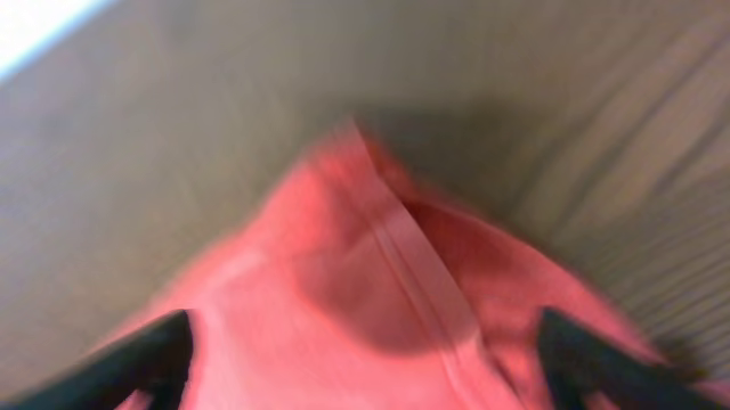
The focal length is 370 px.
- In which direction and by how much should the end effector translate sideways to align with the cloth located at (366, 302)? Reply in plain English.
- About 0.2 cm right, I think.
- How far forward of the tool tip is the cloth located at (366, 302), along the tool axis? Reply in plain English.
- Around 6.3 cm to go.
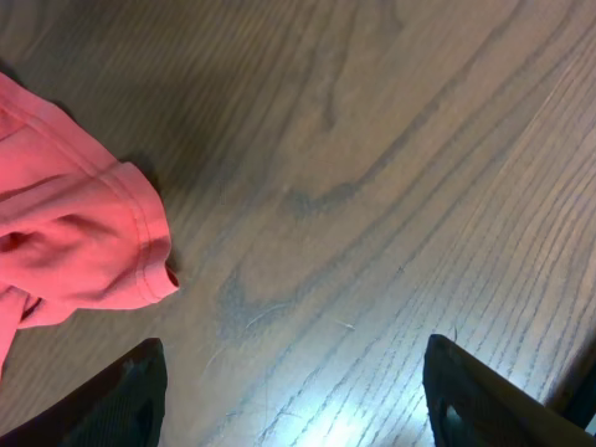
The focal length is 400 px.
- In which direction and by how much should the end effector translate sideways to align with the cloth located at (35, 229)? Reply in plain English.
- About 14.3 cm left, I think.
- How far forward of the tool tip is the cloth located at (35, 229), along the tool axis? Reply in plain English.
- Around 12.8 cm to go.
